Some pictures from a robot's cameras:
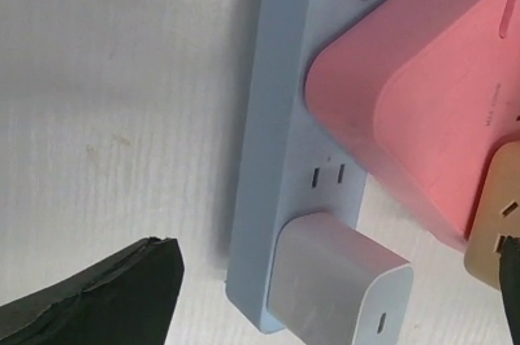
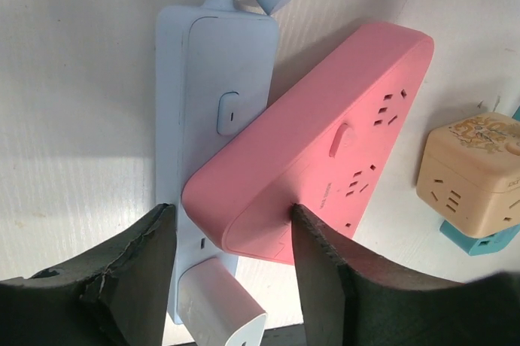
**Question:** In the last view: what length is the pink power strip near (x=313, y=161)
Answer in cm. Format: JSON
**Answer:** {"result_cm": 11.9}

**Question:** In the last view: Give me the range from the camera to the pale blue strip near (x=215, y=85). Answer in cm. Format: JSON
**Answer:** {"result_cm": 12.2}

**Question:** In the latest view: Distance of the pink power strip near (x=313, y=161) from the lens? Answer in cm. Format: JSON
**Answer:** {"result_cm": 13.2}

